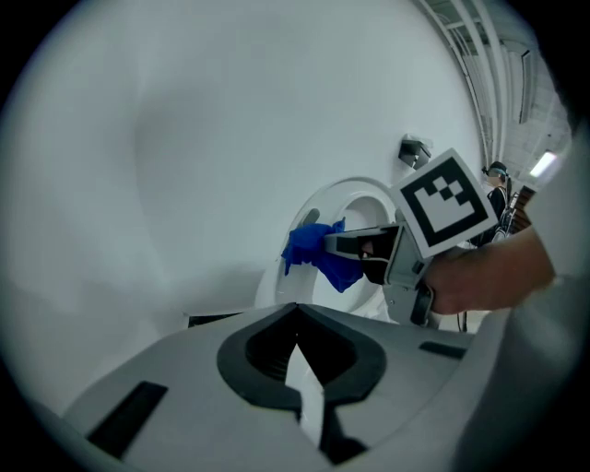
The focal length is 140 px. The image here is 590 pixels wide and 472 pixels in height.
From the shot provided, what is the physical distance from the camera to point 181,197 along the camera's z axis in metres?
0.354

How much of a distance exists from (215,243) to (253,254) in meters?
0.151

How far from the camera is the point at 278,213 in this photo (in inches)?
19.75

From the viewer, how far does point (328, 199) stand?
0.783ft

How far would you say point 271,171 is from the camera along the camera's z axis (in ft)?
1.389

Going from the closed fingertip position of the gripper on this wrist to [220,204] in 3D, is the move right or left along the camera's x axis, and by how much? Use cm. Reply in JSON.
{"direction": "left", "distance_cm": 24.9}

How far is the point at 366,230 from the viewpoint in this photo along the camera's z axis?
5.57 inches

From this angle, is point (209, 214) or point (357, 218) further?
point (209, 214)

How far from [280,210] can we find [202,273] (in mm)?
406

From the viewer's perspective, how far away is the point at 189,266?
1.521 feet

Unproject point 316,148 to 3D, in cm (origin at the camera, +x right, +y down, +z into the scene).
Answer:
(7.5, -30.3, 43.4)

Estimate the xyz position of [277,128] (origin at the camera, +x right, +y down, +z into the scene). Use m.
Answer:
(-0.053, -0.331, 0.364)

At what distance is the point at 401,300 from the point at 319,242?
13.0 centimetres

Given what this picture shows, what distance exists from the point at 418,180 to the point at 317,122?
456 mm

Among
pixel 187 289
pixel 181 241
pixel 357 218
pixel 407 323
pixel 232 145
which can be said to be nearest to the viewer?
pixel 407 323

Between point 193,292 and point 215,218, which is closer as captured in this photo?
point 215,218

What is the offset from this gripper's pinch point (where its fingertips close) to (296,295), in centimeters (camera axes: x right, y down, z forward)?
(-0.5, 7.1, 16.8)

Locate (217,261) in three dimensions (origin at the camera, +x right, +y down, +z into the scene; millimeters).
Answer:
(-304, 99, 497)

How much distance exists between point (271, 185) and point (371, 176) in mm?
457

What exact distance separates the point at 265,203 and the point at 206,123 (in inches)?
12.05

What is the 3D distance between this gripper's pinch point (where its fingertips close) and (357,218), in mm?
236

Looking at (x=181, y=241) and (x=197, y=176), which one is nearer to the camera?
(x=197, y=176)

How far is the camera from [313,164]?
0.458 metres

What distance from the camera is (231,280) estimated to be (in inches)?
22.06

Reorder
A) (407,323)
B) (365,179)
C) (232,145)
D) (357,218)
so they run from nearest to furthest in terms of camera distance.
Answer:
(407,323), (365,179), (357,218), (232,145)

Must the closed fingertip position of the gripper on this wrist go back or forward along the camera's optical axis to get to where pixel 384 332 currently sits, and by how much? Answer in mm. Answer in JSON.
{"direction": "back", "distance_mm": 51}

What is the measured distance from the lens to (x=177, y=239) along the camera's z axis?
0.403 meters
